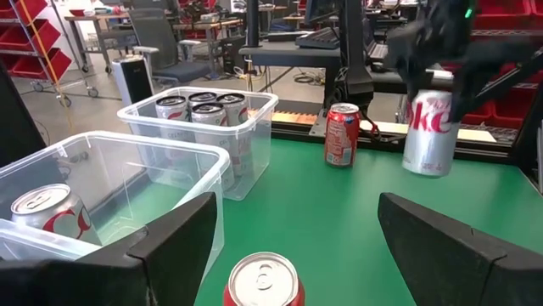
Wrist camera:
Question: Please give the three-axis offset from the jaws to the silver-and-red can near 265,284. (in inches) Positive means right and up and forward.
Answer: (-0.7, -4.2, 2.5)

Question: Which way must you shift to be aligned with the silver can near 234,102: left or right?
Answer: left

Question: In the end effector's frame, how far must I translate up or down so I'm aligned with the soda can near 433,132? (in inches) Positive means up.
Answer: -1.8

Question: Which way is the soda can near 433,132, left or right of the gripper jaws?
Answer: right

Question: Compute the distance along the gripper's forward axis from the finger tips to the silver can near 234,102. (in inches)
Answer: 15.3

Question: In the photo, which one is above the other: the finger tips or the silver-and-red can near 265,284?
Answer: the finger tips

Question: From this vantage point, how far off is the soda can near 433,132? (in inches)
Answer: 15.2

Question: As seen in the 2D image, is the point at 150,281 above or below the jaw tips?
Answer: below

